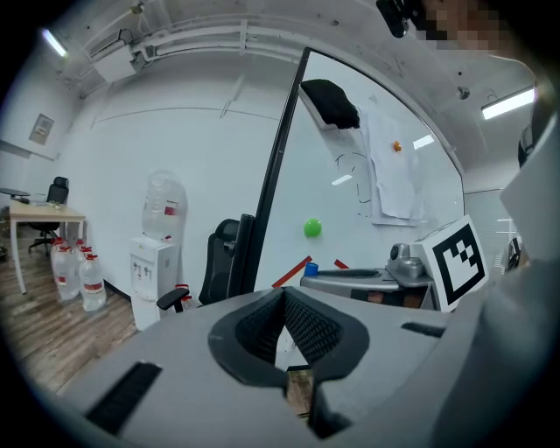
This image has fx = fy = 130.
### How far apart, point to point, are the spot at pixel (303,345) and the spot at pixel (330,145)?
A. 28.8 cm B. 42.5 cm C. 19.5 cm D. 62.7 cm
A.

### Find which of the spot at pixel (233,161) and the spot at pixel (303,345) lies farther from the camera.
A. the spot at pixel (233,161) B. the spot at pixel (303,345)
A.

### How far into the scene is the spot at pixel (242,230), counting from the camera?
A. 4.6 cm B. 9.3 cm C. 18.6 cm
C.

